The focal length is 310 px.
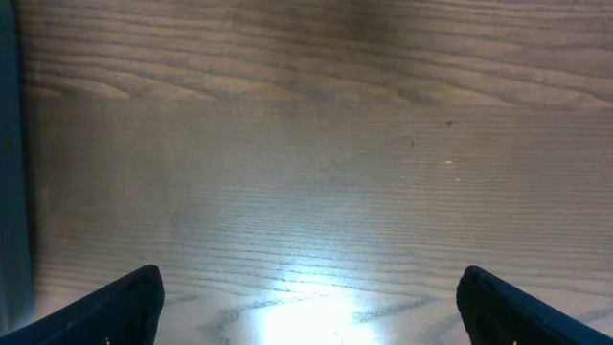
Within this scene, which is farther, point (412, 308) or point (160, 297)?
point (412, 308)

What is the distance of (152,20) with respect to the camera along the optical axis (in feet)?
0.884

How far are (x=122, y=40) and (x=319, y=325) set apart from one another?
1.023 ft

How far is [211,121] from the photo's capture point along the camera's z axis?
276mm

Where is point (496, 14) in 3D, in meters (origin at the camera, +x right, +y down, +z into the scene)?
(0.168, -0.141, 0.275)

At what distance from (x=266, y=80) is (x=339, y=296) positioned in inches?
8.18

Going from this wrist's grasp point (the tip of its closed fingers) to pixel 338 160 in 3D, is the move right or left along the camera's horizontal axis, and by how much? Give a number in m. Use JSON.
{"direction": "right", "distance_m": 0.028}

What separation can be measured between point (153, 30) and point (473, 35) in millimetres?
283

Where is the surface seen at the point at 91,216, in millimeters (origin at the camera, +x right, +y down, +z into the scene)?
(-198, 39, 280)

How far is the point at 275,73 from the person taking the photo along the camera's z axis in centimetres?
27.4

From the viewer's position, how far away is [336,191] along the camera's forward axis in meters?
0.282

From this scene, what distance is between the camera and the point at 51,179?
0.911 ft

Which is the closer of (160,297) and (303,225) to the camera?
(160,297)

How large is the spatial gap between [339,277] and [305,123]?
0.145m

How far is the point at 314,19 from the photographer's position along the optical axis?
0.272 m

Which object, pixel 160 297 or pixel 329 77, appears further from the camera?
pixel 329 77

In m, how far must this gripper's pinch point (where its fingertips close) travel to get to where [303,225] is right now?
0.189

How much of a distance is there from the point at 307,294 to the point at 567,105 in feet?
0.966

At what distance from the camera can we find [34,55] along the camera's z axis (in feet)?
0.886

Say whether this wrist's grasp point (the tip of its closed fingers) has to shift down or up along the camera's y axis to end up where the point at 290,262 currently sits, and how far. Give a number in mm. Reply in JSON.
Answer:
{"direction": "down", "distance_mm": 48}

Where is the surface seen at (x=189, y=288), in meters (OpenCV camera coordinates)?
(-0.110, 0.107, 0.286)

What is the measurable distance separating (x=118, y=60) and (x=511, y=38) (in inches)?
13.82

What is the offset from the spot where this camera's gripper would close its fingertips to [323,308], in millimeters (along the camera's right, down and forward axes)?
(14, 92, 193)

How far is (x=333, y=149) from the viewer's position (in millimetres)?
280

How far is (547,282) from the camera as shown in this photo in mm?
291
